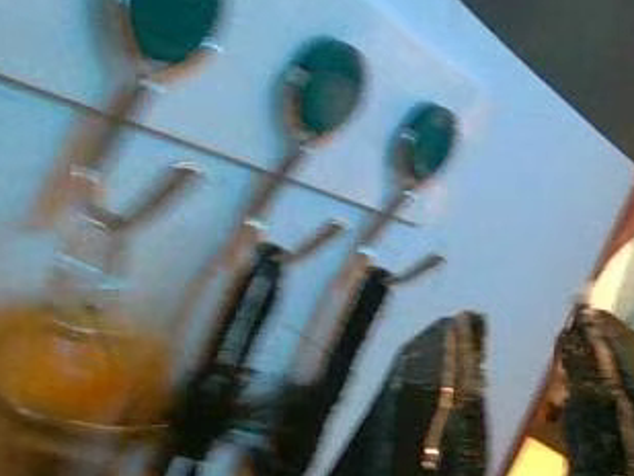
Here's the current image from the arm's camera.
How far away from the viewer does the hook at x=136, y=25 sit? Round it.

11 centimeters

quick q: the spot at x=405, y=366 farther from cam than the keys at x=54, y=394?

No

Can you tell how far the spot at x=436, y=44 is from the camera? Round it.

17 centimeters

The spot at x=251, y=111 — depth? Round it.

14 centimeters

